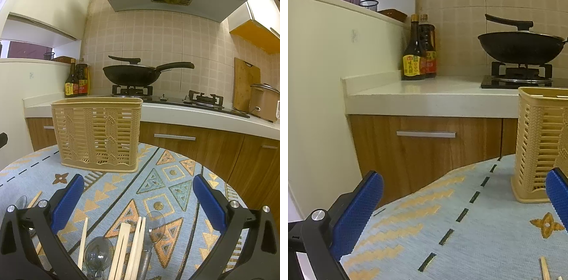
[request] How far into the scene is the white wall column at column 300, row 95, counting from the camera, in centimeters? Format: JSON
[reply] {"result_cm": 36.0}
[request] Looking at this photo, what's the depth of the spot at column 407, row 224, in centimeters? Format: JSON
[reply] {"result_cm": 23.7}
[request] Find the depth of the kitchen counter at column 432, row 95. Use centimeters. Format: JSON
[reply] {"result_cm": 43.5}
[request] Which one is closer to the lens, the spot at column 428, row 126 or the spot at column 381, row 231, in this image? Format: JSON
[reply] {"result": "spot at column 381, row 231"}
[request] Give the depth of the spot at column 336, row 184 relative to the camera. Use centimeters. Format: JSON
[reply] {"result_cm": 49.3}
